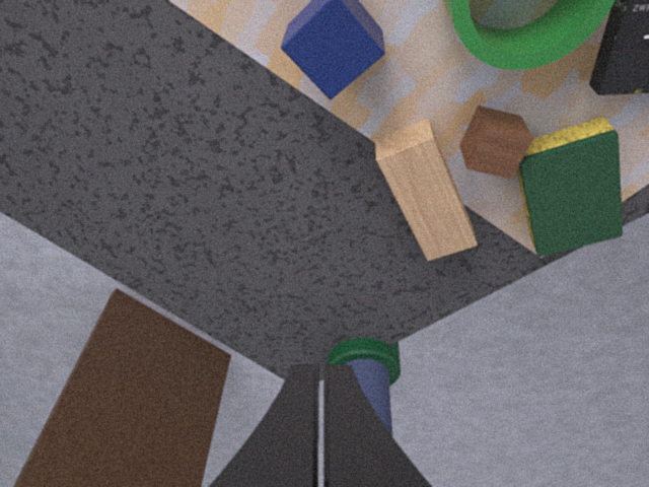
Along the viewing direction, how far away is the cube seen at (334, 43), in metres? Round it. Around 0.31 metres.
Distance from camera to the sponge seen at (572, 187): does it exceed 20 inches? No.
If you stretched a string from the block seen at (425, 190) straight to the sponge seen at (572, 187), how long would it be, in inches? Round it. It comes to 5 inches.
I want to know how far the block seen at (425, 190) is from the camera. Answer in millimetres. The depth is 406 millimetres.
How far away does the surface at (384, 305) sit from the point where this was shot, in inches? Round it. 22 inches, roughly.
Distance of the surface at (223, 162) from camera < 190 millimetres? No.
